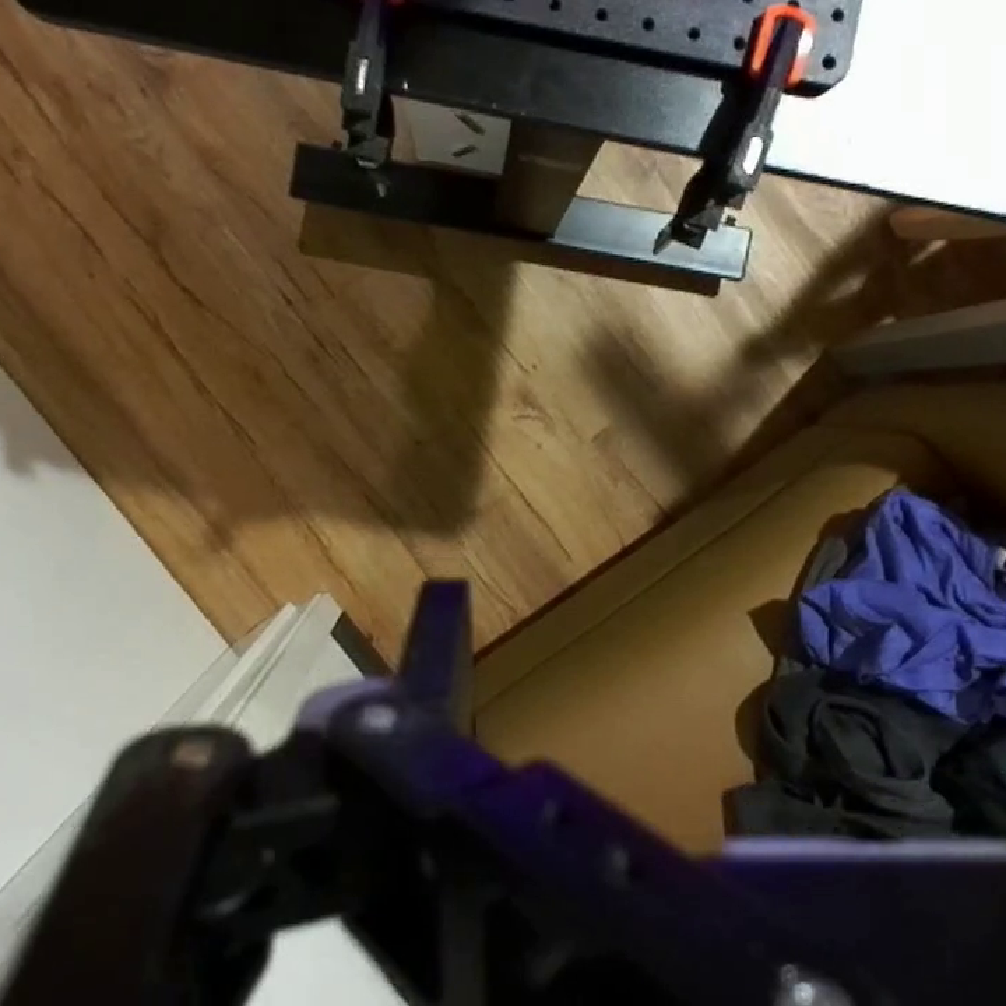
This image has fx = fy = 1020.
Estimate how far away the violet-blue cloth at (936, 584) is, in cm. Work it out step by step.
Physical span ≈ 15.9 cm
Edges: (896, 690), (960, 523)
Apparent span = √((960 − 896)² + (690 − 523)²) = 179 px
Depth = focal length × physical span ÷ apparent span = 1020 × 15.9 ÷ 179 = 90.6 cm
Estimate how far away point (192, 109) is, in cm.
130.2
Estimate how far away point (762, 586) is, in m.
0.990
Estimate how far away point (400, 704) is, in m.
0.118
